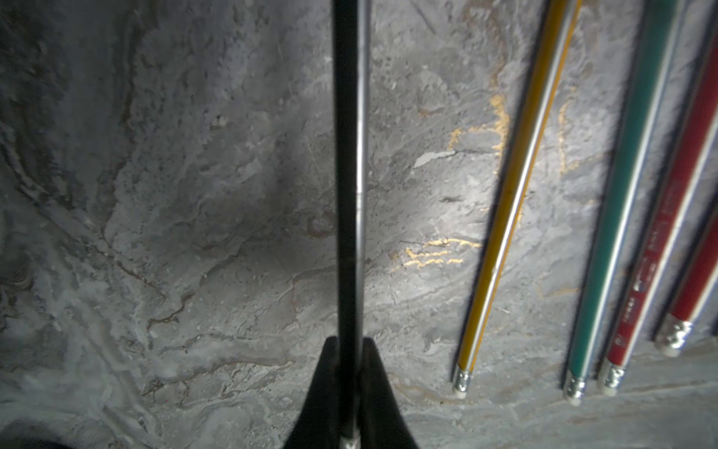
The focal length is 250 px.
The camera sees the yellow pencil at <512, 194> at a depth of 0.090 m.
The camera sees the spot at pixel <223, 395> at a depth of 0.163 m.
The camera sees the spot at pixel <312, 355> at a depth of 0.139 m.
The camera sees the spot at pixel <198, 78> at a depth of 0.092 m.
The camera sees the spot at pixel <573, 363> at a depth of 0.116 m.
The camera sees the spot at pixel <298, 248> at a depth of 0.114 m.
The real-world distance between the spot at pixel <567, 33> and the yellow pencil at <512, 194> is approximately 0.046 m.
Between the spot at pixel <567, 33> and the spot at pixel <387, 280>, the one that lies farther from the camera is the spot at pixel <387, 280>.
